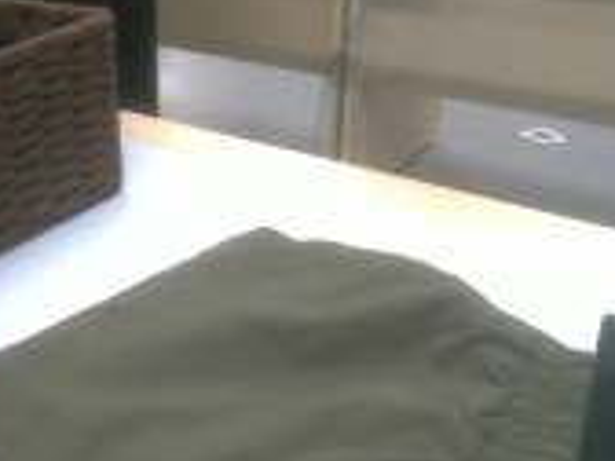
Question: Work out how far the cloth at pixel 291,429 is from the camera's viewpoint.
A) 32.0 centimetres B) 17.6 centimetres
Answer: A

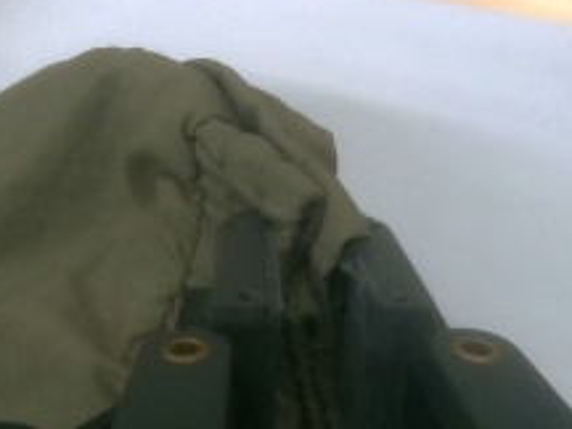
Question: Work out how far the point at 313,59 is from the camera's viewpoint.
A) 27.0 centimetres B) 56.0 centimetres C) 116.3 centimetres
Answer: A

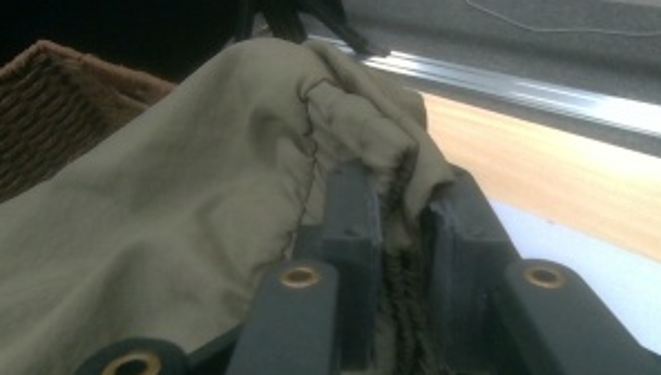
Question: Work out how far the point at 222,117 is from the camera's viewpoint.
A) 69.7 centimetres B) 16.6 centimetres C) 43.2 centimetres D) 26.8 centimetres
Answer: B

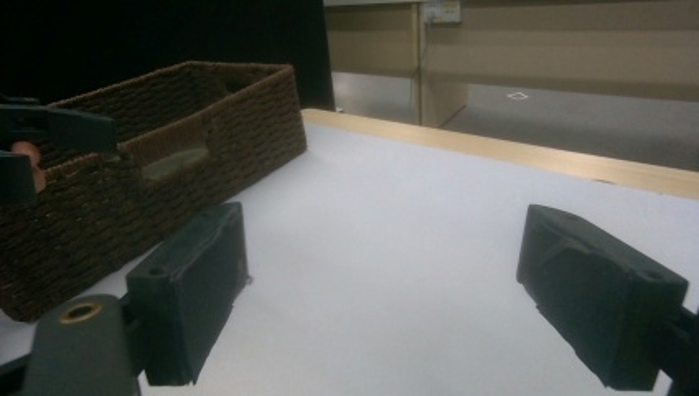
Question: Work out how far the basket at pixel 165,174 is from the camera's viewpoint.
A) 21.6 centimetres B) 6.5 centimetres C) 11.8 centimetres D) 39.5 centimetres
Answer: D

